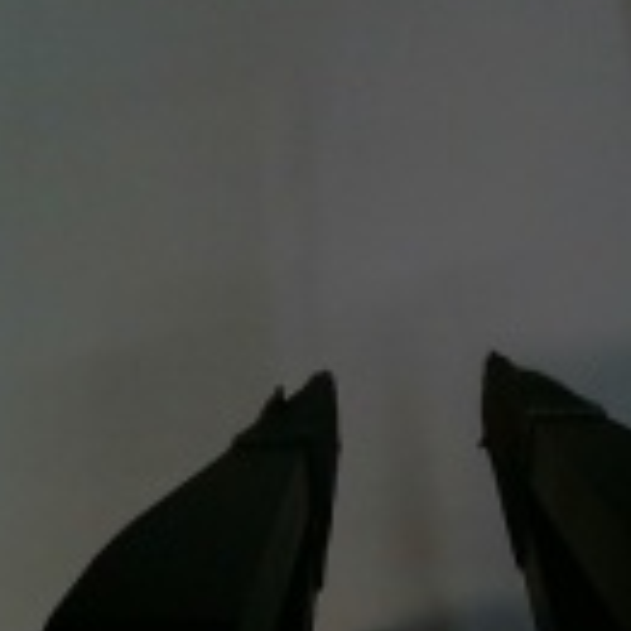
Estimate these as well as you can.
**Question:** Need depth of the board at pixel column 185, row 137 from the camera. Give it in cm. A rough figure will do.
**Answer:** Roughly 24 cm.

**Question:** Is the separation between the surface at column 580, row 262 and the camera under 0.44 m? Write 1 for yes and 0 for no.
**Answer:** 1

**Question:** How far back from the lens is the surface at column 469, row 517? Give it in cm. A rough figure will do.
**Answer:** Roughly 21 cm.

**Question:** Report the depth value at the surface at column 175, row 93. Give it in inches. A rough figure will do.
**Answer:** Roughly 10 in.

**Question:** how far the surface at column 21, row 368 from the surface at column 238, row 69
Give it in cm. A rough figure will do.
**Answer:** Roughly 10 cm.

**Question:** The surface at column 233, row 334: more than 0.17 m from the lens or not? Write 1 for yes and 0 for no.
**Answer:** 1

